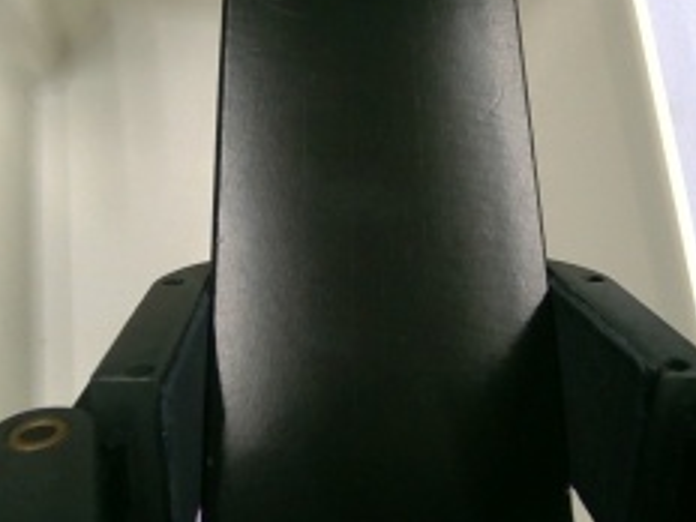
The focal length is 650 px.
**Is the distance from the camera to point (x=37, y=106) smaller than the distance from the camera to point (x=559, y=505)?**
No

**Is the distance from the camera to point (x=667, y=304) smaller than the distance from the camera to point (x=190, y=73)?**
Yes

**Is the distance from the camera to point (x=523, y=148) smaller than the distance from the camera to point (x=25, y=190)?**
Yes

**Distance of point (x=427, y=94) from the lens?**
Around 9.1cm.

